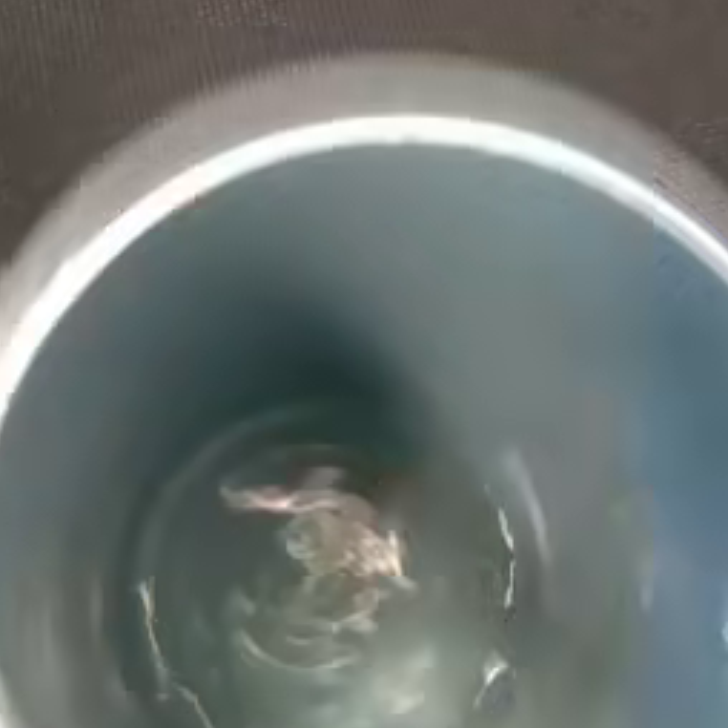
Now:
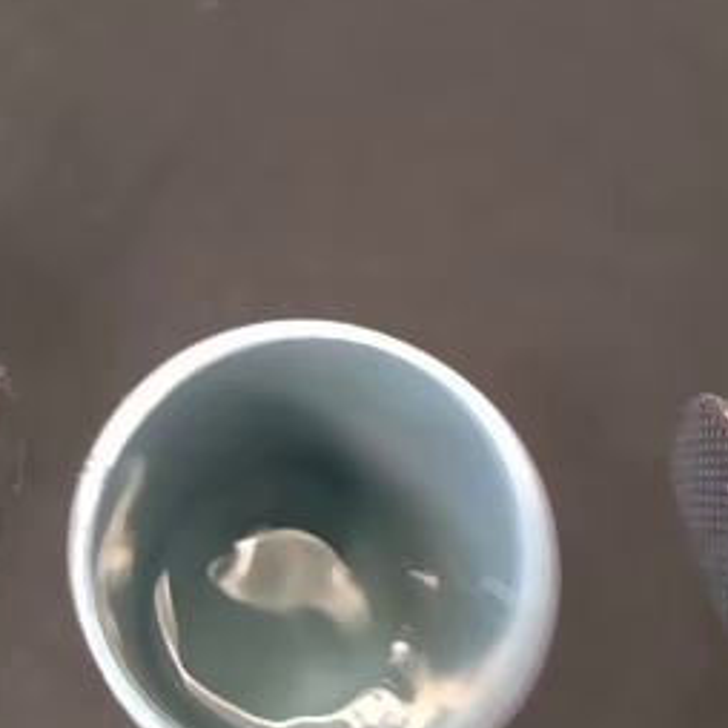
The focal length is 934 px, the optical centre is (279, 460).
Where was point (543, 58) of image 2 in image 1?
out of view
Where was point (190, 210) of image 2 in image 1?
[196, 16]
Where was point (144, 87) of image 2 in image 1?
out of view
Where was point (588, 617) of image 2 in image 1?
out of view
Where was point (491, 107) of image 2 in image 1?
out of view
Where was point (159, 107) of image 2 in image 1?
out of view
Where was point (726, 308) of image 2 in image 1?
out of view
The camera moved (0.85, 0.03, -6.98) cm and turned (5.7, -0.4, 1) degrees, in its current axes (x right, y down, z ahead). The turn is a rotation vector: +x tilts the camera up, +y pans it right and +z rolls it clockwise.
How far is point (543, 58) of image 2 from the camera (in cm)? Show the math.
Same point in image 1: out of view, so can't triangulate
Depth ≈ 29.1 cm
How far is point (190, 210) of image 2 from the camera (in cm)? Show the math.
Same point in image 1: (196, 16)
Lens distortion: small
With the camera's turn undone = (196, 16) rotated by (-5.7, 0.4, -1) degrees = (199, 127)
Parallax in y = 127 - 210 = -83 px
Pixels from centre = 127 - 460 = -333 px
Depth = (focal length × move down - pixels from centre × move ahead) / parallax = (934 × 0.03 - (-333) × (-6.98)) / (-83) = (28.02 - 2324.34) / (-83) = -2296.32 / (-83) = 27.7 cm
